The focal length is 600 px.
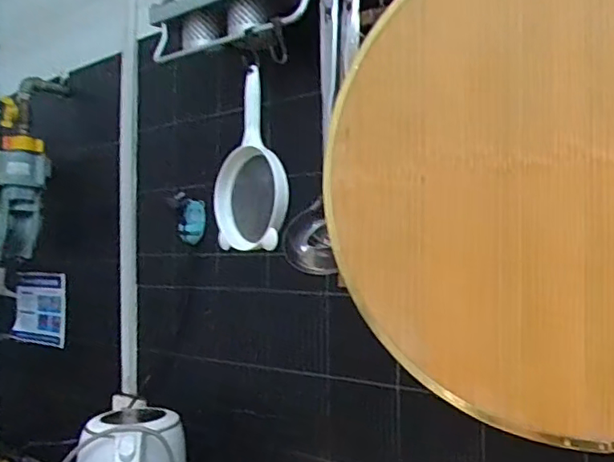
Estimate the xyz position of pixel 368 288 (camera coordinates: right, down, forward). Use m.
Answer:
(0.060, 0.055, 0.581)

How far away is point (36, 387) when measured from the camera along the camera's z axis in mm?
1324

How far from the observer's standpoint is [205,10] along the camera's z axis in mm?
828

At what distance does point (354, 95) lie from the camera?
0.600 metres

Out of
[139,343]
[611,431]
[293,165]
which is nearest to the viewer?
[611,431]

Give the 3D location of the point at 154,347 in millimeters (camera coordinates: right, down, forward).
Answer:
(-274, 209, 1085)

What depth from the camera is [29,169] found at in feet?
3.989

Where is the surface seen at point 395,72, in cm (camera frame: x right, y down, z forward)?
(8.5, -15.2, 57.8)

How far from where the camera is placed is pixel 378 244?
0.581 m

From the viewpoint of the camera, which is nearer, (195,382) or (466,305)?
(466,305)

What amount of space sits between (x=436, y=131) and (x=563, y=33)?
0.132 metres

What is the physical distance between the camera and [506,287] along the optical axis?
529mm

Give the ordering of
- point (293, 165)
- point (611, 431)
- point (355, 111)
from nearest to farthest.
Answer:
point (611, 431) < point (355, 111) < point (293, 165)

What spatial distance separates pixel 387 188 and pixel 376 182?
0.013 m

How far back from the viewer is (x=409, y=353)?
1.847 feet

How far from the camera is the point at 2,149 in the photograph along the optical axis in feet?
3.978

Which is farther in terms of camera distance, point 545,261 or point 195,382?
point 195,382

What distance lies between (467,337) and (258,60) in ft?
1.313

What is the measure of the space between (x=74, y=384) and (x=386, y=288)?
3.523 ft

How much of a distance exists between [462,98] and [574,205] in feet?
0.446

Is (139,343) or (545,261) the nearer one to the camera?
(545,261)

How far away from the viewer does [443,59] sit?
560mm

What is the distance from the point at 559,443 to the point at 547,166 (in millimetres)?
236
